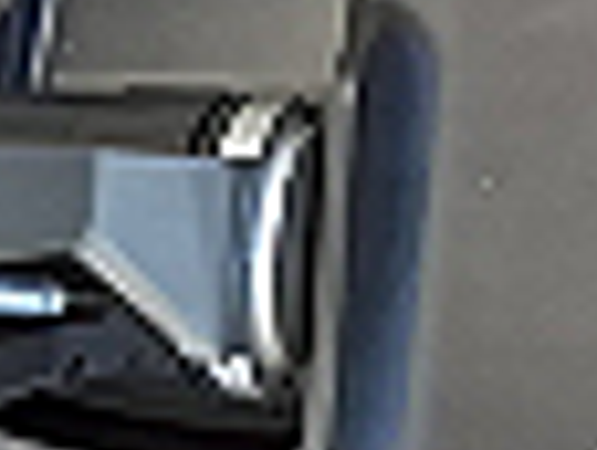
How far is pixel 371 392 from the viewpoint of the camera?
0.39 meters

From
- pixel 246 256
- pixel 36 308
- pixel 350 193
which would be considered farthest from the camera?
pixel 350 193

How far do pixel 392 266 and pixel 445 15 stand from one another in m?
0.11

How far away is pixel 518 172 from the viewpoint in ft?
1.30

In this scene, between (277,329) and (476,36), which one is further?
(476,36)

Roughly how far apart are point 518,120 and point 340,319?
108 mm

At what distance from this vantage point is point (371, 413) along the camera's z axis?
391 mm

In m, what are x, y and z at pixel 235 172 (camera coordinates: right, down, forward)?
(-0.023, -0.019, 0.335)

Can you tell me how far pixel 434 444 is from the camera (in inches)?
15.42

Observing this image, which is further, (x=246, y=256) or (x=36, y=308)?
(x=246, y=256)

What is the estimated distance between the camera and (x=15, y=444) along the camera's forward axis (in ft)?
1.44

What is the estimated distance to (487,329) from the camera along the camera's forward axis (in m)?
0.39

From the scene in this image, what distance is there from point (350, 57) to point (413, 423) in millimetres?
150

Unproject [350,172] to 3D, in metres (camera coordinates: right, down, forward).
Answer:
(0.020, -0.021, 0.382)

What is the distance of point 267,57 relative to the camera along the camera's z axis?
0.46 metres

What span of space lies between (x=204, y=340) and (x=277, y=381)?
0.153 ft

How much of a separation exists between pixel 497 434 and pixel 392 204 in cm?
9.9

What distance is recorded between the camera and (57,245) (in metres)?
0.26

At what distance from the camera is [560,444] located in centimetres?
38.1

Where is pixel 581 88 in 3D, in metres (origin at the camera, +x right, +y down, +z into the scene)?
(0.111, -0.055, 0.394)

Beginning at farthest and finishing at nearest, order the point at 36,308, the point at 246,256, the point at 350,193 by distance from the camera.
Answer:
the point at 350,193, the point at 246,256, the point at 36,308

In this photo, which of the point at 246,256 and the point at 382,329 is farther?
the point at 382,329

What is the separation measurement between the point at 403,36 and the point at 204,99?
96 millimetres
